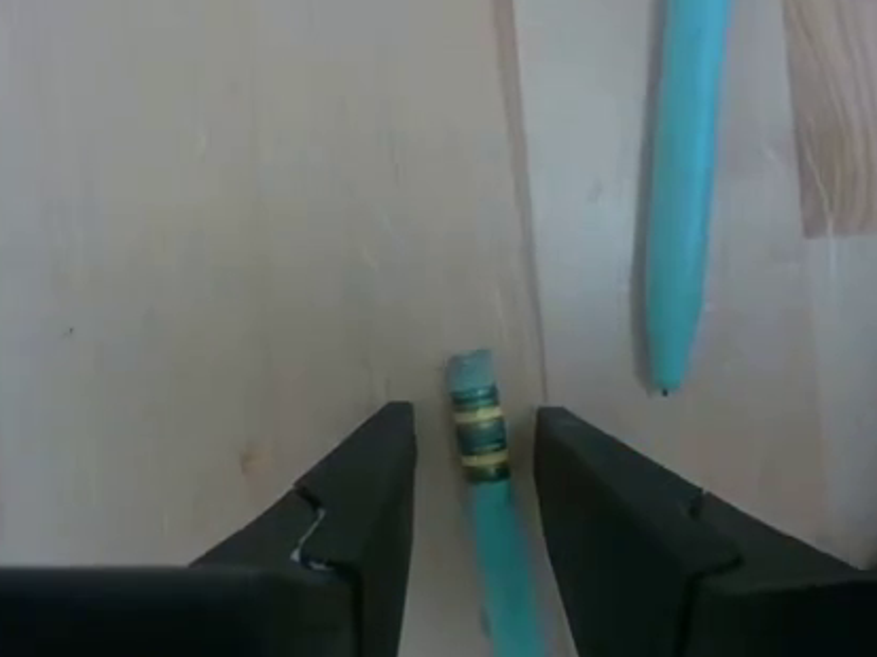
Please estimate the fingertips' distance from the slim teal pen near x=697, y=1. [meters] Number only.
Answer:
0.078
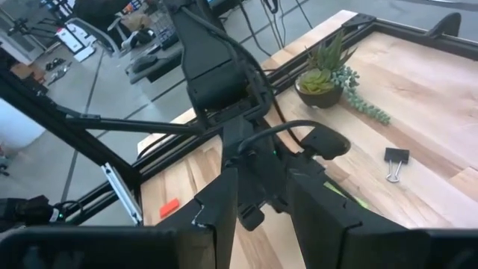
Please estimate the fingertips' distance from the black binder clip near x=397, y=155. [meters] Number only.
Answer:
0.367
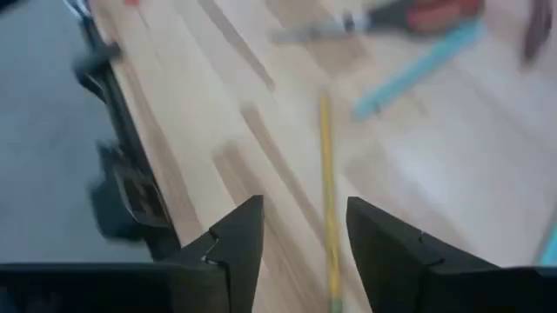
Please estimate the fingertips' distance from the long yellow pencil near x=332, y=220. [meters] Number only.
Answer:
0.112
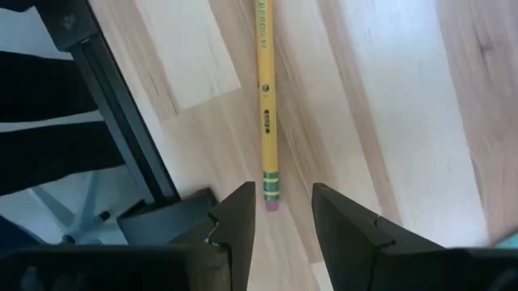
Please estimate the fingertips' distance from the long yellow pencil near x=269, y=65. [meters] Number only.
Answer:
0.057
